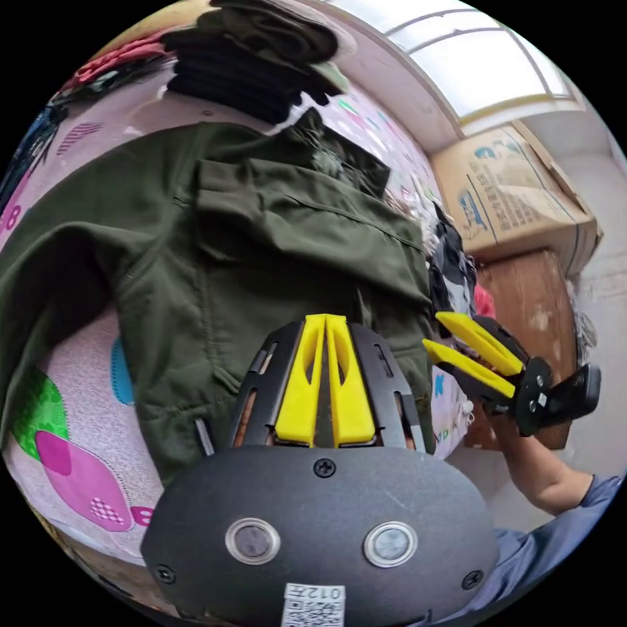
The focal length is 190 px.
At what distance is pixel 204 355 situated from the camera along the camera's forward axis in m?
0.192

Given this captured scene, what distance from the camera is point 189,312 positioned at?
0.608ft

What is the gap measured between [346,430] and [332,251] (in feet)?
0.905

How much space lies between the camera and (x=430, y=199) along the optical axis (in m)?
0.836

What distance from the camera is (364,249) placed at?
0.346 metres

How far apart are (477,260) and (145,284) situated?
1.537 m

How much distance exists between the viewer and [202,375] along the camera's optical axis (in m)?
0.185

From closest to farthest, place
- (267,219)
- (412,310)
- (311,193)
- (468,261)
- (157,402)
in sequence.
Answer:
1. (157,402)
2. (267,219)
3. (311,193)
4. (412,310)
5. (468,261)

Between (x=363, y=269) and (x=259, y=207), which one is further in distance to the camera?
(x=363, y=269)

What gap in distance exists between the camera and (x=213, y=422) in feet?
0.599

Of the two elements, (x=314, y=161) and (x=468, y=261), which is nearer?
(x=314, y=161)

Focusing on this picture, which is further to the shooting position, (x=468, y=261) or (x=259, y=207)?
(x=468, y=261)

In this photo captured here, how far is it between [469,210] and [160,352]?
164.6 centimetres

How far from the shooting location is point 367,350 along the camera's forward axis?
0.303 feet

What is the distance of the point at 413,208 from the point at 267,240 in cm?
59.9

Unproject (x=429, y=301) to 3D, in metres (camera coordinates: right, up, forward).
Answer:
(0.318, 0.035, 0.482)

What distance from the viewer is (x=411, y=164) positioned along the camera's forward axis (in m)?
0.884

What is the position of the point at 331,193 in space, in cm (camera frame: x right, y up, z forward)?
(3.3, 22.7, 33.1)

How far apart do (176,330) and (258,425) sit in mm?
163

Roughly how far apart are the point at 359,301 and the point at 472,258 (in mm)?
925

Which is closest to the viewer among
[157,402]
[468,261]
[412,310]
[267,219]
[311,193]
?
[157,402]

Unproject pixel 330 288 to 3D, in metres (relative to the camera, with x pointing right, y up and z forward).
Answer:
(0.026, 0.040, 0.309)

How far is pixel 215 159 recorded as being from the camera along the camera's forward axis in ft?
0.684
